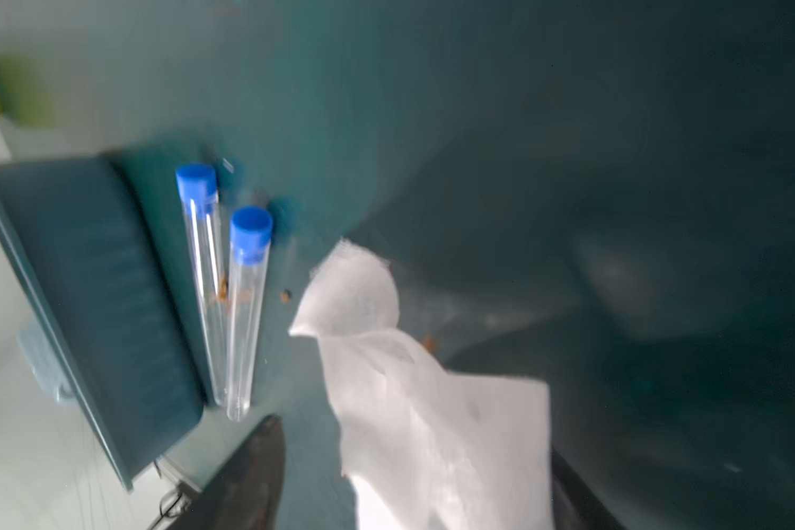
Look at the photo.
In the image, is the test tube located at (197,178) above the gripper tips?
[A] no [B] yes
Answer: B
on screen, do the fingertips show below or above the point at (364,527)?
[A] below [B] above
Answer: B
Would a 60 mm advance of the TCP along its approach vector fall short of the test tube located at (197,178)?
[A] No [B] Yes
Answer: B
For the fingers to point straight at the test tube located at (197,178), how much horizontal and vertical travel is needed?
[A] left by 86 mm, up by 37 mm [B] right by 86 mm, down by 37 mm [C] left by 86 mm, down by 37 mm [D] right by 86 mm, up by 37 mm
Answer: A
